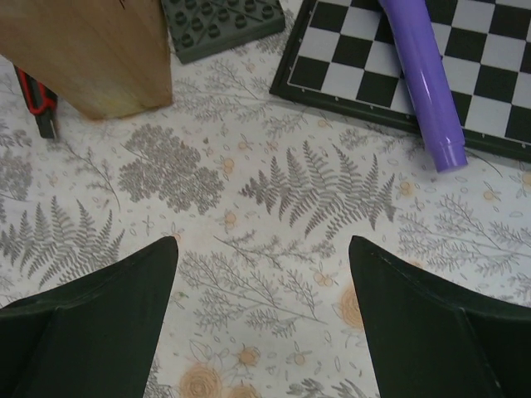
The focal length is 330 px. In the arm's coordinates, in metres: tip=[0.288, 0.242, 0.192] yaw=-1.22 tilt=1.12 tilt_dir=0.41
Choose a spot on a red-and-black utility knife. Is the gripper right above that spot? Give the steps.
Red-and-black utility knife: pixel (41, 99)
Spot straight below the gripper: (287, 265)
Error right in the image ≈ -0.281 m
Error up in the image ≈ 0.189 m
Image right, in the arm's axes = (cos(yaw), sin(yaw)) = (cos(-1.22), sin(-1.22)) = (0.344, -0.939)
Image up, in the arm's axes = (-sin(yaw), cos(yaw)) = (0.939, 0.344)
Move = error right × image right + error up × image up = -0.281 × (0.344, -0.939) + 0.189 × (0.939, 0.344) = (0.081, 0.329) m
Target = tip + move = (0.288, 0.242) + (0.081, 0.329) = (0.369, 0.571) m
Distance to move = √(0.081² + 0.329²) = 0.339 m
Lined up (within 0.02 m)? 0.339 ≥ 0.02, so no
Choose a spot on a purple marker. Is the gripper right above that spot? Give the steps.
Purple marker: pixel (432, 99)
Spot straight below the gripper: (287, 265)
Error right in the image ≈ 0.134 m
Error up in the image ≈ 0.140 m
Image right, in the arm's axes = (cos(yaw), sin(yaw)) = (cos(-1.22), sin(-1.22)) = (0.344, -0.939)
Image up, in the arm's axes = (-sin(yaw), cos(yaw)) = (0.939, 0.344)
Move = error right × image right + error up × image up = 0.134 × (0.344, -0.939) + 0.140 × (0.939, 0.344) = (0.178, -0.078) m
Target = tip + move = (0.288, 0.242) + (0.178, -0.078) = (0.466, 0.164) m
Distance to move = √(0.178² + (-0.078)²) = 0.194 m
Lined up (within 0.02 m)? 0.194 ≥ 0.02, so no
